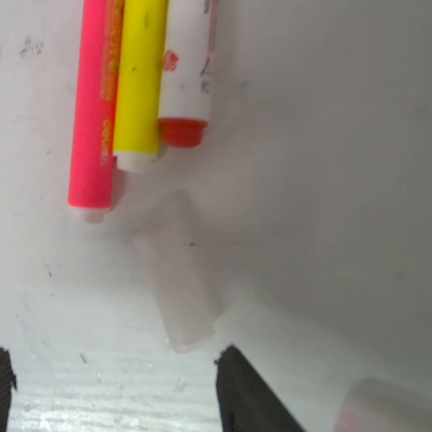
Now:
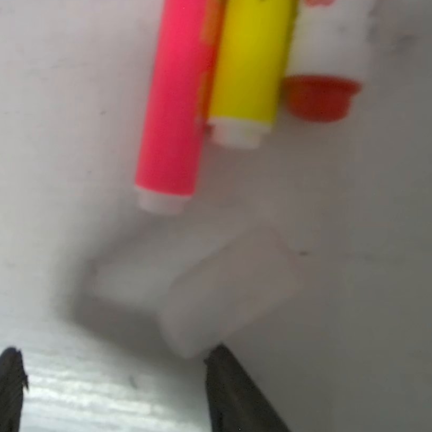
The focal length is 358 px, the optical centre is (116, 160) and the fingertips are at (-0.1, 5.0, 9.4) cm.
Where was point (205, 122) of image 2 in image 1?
[111, 154]
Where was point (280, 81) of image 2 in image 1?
[156, 123]
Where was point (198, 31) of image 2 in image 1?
[99, 92]
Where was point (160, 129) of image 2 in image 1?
[79, 162]
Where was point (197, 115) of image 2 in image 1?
[105, 150]
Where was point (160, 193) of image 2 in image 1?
[86, 208]
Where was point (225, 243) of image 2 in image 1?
[136, 241]
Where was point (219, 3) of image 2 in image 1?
[113, 71]
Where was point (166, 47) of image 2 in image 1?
[80, 104]
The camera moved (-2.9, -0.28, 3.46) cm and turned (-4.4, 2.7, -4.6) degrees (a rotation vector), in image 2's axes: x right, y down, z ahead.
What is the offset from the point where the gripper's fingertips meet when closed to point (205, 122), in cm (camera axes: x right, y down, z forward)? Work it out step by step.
In image 1: (111, 154)
Lens distortion: small
With the camera's turn undone = (111, 154) rotated by (4.4, -2.7, 4.6) degrees = (96, 125)
Disparity in x = 96 - 205 = -109 px
Pixels from centre = 96 - 116 = -20 px
Depth = (focal length * move right - pixels from centre * move ahead) / disparity = (358 * (-2.9) - (-20) * 3.46) / (-109) = (-1038.2 - (-69.2)) / (-109) = -969 / (-109) = 8.9 cm
Right of the camera = (x - centre x) * depth / focal length = (205 - 116) * 8.9 / 358 = 2.2 cm
Down from the camera = (y - centre y) * depth / focal length = (122 - 160) * 8.9 / 358 = -0.9 cm
From the fingertips = (right, down, depth) - fingertips = (2.2, -0.9, 8.9) - (-0.1, 5.0, 9.4) = (2.3, -5.9, -0.5) cm
Is that point where the fingertips would close? no
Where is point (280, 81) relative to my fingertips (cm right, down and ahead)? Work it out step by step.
In image 1: (156, 123)
Lens distortion: small
With the camera's turn undone = (156, 123) rotated by (4.4, -2.7, 4.6) degrees = (143, 98)
Disparity in x = 143 - 280 = -137 px
Pixels from centre = 143 - 116 = 27 px
Depth = (focal length * move right - pixels from centre * move ahead) / disparity = (358 * (-2.9) - 27 * 3.46) / (-137) = (-1038.2 - 93.42) / (-137) = -1131.62 / (-137) = 8.3 cm
Right of the camera = (x - centre x) * depth / focal length = (280 - 116) * 8.3 / 358 = 3.8 cm
Down from the camera = (y - centre y) * depth / focal length = (81 - 160) * 8.3 / 358 = -1.8 cm
From the fingertips = (right, down, depth) - fingertips = (3.8, -1.8, 8.3) - (-0.1, 5.0, 9.4) = (3.9, -6.8, -1.1) cm
Is that point where the fingertips would close? no
